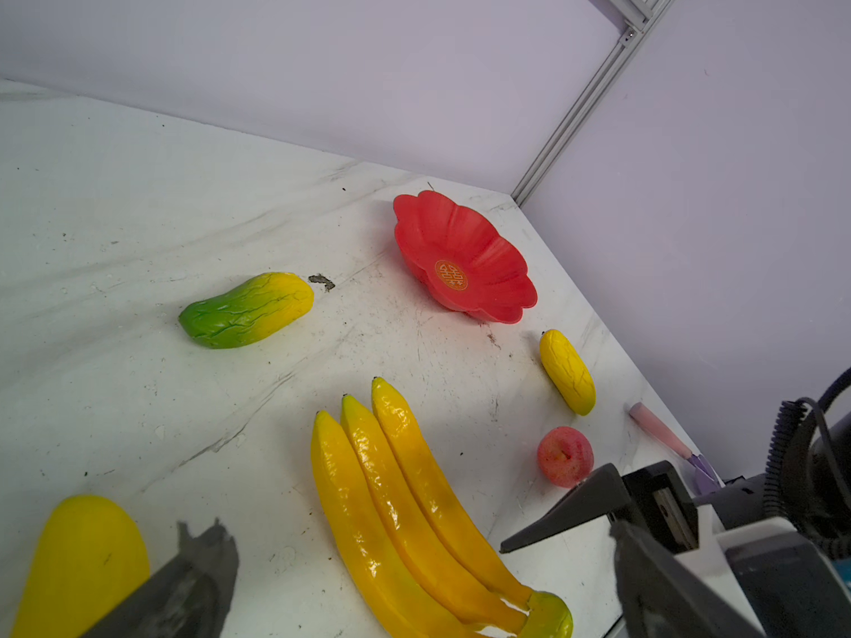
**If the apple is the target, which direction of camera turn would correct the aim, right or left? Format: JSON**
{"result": "right"}

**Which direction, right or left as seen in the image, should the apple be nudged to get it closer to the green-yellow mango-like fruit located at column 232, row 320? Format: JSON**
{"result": "left"}

